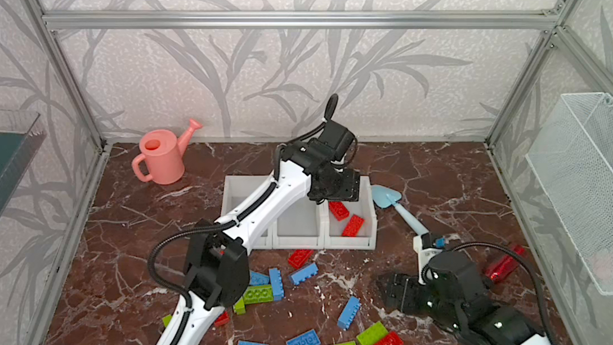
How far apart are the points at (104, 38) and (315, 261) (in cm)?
74.6
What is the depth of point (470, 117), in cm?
122.2
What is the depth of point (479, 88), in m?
1.142
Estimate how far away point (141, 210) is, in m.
1.076
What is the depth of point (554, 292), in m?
0.979
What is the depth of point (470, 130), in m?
1.253
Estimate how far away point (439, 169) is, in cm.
116.6
